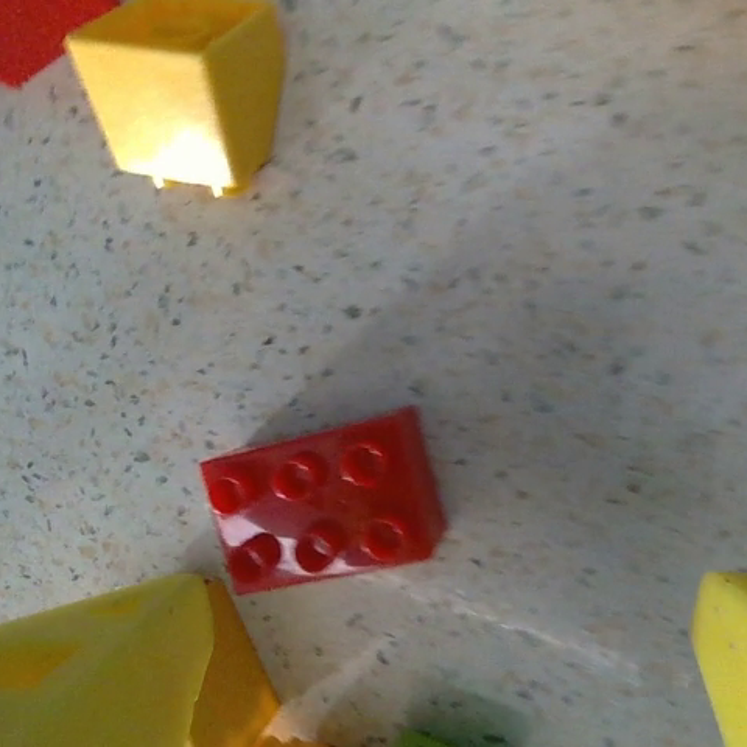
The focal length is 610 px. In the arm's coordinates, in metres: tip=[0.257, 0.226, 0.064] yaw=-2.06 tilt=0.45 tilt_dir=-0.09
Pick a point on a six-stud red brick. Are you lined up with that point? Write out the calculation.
Six-stud red brick: at (326, 515)
Spot straight below the gripper: (489, 514)
Error right in the picture ≈ -0.032 m
Error up in the picture ≈ 0.005 m
Picture right, in the arm's axes = (cos(yaw), sin(yaw)) = (cos(-2.06), sin(-2.06)) = (-0.470, -0.883)
Picture up, in the arm's axes = (-sin(yaw), cos(yaw)) = (0.883, -0.470)
Move = error right * picture right + error up * picture up = -0.032 * (-0.470, -0.883) + 0.005 * (0.883, -0.470) = (0.019, 0.026) m
New position = tip + move = (0.257, 0.226) + (0.019, 0.026) = (0.276, 0.252) m
Distance to move = sqrt(0.019^2 + 0.026^2) = 0.032 m
Lined up (within 0.02 m)? 0.032 >= 0.02, so no
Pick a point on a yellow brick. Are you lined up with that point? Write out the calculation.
Yellow brick: at (184, 92)
Spot straight below the gripper: (489, 514)
Error right in the picture ≈ -0.056 m
Error up in the picture ≈ 0.091 m
Picture right, in the arm's axes = (cos(yaw), sin(yaw)) = (cos(-2.06), sin(-2.06)) = (-0.470, -0.883)
Picture up, in the arm's axes = (-sin(yaw), cos(yaw)) = (0.883, -0.470)
Move = error right * picture right + error up * picture up = -0.056 * (-0.470, -0.883) + 0.091 * (0.883, -0.470) = (0.107, 0.007) m
New position = tip + move = (0.257, 0.226) + (0.107, 0.007) = (0.364, 0.233) m
Distance to move = sqrt(0.107^2 + 0.007^2) = 0.107 m
Lined up (within 0.02 m)? 0.107 >= 0.02, so no
